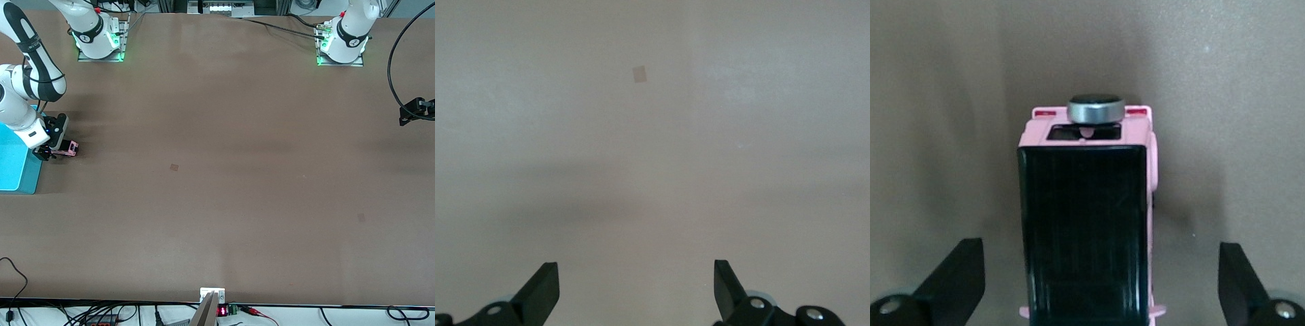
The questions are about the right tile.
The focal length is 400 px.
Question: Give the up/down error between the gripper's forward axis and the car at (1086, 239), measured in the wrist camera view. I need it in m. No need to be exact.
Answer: 0.02 m up

